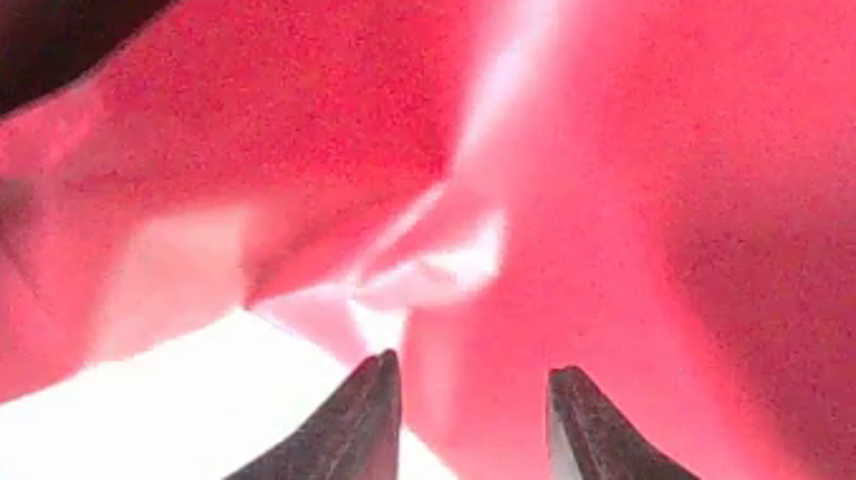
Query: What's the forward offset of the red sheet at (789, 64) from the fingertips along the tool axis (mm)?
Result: About 60mm
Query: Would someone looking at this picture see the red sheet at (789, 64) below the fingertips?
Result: No
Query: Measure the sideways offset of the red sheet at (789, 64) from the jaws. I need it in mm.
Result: Right 57mm
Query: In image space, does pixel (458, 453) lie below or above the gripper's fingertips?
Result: Below
